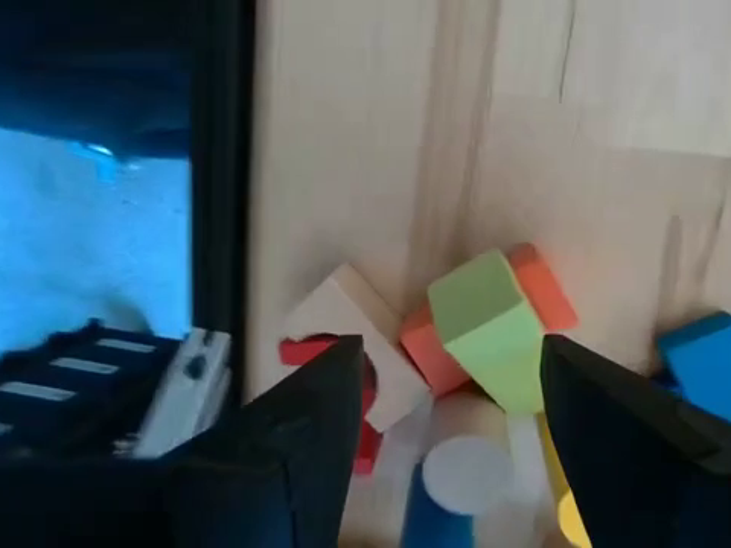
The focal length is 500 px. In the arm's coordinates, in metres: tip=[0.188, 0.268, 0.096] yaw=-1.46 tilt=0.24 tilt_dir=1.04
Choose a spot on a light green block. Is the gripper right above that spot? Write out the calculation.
Light green block: at (480, 326)
Where the gripper would land: (479, 282)
Offset right in the picture ≈ 0.002 m
Offset up in the picture ≈ -0.012 m
Picture right, in the arm's axes = (cos(yaw), sin(yaw)) = (cos(-1.46), sin(-1.46)) = (0.111, -0.994)
Picture up, in the arm's axes = (-sin(yaw), cos(yaw)) = (0.994, 0.111)
Move = offset right * picture right + offset up * picture up = 0.002 * (0.111, -0.994) + (-0.012) * (0.994, 0.111) = (-0.012, -0.003) m
New position = tip + move = (0.188, 0.268) + (-0.012, -0.003) = (0.176, 0.265) m
Length of the move = sqrt((-0.012)^2 + (-0.003)^2) = 0.012 m
Lined up (within 0.02 m)? 0.012 < 0.02, so yes
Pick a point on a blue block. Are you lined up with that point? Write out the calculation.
Blue block: at (724, 373)
Where the gripper would land: (479, 282)
Offset right in the picture ≈ 0.096 m
Offset up in the picture ≈ -0.038 m
Picture right, in the arm's axes = (cos(yaw), sin(yaw)) = (cos(-1.46), sin(-1.46)) = (0.111, -0.994)
Picture up, in the arm's axes = (-sin(yaw), cos(yaw)) = (0.994, 0.111)
Move = offset right * picture right + offset up * picture up = 0.096 * (0.111, -0.994) + (-0.038) * (0.994, 0.111) = (-0.027, -0.100) m
New position = tip + move = (0.188, 0.268) + (-0.027, -0.100) = (0.161, 0.168) m
Length of the move = sqrt((-0.027)^2 + (-0.100)^2) = 0.104 m
Lined up (within 0.02 m)? 0.104 >= 0.02, so no
